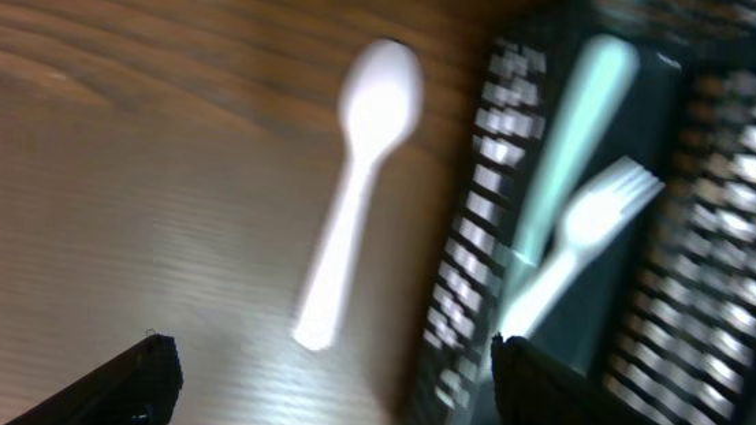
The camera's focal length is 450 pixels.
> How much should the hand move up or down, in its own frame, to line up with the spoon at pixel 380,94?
You'd move 25mm up.
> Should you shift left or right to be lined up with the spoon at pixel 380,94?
Going by the photo, right.
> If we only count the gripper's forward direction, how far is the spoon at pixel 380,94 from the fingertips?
I'd say 144mm.
